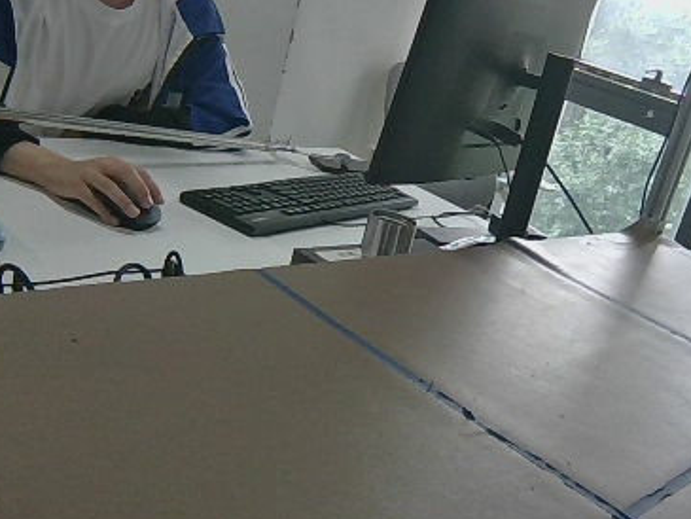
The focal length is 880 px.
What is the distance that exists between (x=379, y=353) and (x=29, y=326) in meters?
0.261

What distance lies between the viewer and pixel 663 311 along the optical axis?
1007 mm

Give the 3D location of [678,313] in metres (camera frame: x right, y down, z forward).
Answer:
(0.393, 0.064, 1.011)

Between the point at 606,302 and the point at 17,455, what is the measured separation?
0.686 m

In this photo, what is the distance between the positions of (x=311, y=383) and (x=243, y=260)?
1.615 feet

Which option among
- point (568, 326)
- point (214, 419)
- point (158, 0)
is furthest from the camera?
point (158, 0)

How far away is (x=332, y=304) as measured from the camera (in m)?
0.789

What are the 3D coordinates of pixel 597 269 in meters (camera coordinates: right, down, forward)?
(0.321, 0.013, 1.100)

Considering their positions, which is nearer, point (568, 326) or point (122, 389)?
point (122, 389)

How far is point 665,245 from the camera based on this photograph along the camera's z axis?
1.336 m

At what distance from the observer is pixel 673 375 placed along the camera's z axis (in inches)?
32.23

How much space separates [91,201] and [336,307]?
0.480 metres

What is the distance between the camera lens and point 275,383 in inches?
24.68

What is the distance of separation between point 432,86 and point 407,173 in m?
0.116

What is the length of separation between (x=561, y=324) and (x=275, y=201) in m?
0.560

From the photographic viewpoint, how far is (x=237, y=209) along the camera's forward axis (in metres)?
1.237

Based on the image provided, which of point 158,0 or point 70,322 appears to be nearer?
point 70,322

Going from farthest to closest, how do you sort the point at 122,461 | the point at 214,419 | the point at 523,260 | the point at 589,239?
the point at 589,239 → the point at 523,260 → the point at 214,419 → the point at 122,461

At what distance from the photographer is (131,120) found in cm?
151.3

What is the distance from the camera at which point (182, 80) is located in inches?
61.81

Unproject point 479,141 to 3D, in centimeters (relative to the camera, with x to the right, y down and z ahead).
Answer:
(19.1, -16.9, 124.3)

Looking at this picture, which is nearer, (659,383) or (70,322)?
(70,322)

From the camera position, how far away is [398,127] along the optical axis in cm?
106.3
